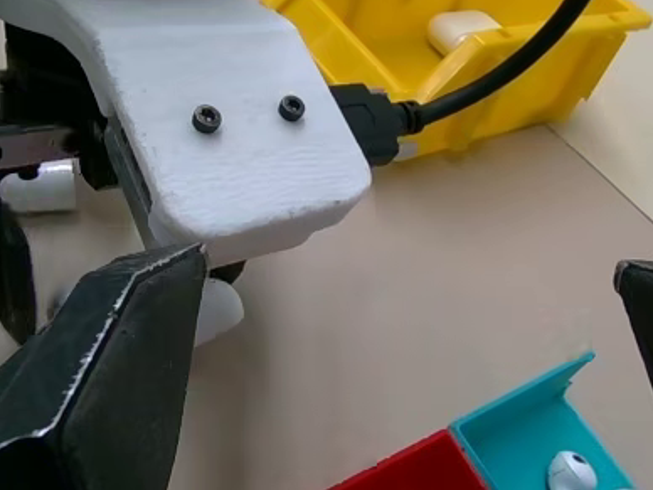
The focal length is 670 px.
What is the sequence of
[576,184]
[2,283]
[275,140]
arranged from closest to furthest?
[275,140] → [2,283] → [576,184]

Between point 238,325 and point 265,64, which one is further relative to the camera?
point 238,325

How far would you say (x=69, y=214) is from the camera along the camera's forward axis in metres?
0.253

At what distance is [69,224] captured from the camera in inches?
9.82

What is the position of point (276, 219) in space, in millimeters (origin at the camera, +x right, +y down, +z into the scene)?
(-9, -5, 130)

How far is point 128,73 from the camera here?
13.6 centimetres

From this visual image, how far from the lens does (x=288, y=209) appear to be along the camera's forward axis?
13.2 centimetres

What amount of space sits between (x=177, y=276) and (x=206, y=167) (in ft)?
0.150

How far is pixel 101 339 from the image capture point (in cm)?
6.7

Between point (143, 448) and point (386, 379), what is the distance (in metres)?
0.169

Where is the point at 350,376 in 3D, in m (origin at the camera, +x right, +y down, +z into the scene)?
(0.009, 0.046, 0.233)

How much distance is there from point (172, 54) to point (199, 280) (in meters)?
0.064

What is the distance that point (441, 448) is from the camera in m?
0.191

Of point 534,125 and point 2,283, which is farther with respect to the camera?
point 534,125

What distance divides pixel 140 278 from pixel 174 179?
5.1 centimetres

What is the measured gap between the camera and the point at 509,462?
221 mm

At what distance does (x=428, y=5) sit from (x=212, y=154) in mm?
301

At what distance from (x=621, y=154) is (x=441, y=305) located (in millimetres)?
172

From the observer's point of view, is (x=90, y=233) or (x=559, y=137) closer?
(x=90, y=233)

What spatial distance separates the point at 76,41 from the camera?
142mm

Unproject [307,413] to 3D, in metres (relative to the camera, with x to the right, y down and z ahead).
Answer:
(-0.006, 0.055, 0.220)

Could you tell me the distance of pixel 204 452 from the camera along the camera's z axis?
0.673ft

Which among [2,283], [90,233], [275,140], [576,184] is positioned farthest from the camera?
[576,184]
